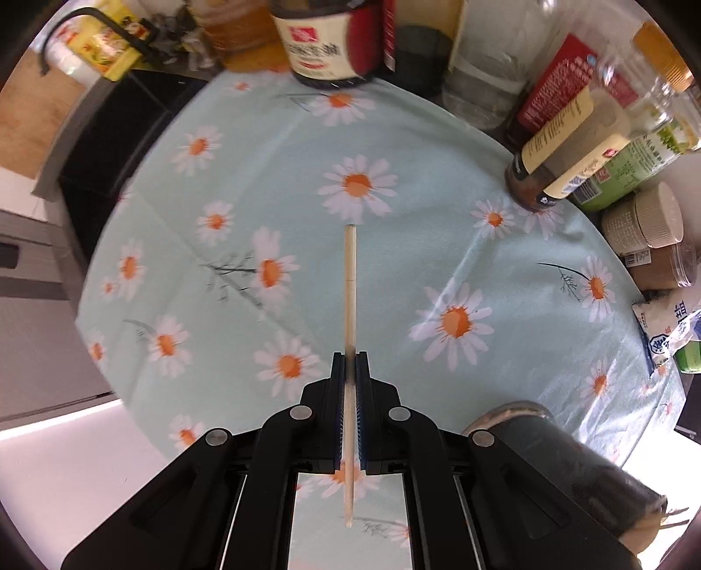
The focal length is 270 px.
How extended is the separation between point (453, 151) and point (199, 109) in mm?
290

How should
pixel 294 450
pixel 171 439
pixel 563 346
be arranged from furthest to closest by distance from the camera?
pixel 171 439 → pixel 563 346 → pixel 294 450

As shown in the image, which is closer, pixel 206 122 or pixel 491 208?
pixel 491 208

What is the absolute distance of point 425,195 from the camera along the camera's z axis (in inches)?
7.84

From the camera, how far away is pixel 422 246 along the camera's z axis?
0.197m

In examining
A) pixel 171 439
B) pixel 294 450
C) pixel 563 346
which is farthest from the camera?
pixel 171 439

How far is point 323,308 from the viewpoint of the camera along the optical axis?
0.202 metres

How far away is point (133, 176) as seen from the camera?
23.5 centimetres

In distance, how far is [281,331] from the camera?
0.204 m

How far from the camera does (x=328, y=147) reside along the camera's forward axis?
0.210 metres

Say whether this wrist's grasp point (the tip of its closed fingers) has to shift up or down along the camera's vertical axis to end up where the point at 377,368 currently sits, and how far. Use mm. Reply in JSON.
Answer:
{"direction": "down", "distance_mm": 21}

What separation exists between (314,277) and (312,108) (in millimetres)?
165

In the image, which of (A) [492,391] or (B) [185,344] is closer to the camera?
(A) [492,391]

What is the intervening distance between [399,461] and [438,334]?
138 millimetres

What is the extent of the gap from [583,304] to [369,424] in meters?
0.231

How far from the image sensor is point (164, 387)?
0.700 ft

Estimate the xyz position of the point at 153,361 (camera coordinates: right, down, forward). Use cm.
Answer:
(-20.3, 7.0, 21.6)

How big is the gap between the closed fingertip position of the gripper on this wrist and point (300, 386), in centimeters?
8.9

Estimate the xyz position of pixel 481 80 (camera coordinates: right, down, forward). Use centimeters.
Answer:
(10.3, -17.0, 14.8)

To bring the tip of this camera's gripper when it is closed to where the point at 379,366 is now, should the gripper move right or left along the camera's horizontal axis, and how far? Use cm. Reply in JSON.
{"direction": "right", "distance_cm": 2.0}

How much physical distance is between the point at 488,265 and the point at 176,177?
1.025ft

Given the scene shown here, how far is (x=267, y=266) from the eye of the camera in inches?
8.21

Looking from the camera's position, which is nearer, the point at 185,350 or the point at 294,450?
the point at 294,450

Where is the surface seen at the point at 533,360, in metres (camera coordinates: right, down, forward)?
(0.150, 0.055, 0.183)

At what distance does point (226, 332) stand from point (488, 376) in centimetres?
21.6

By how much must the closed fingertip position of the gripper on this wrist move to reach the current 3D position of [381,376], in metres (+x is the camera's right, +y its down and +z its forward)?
(0.022, 0.027, 0.064)

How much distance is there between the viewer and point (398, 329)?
7.71 inches
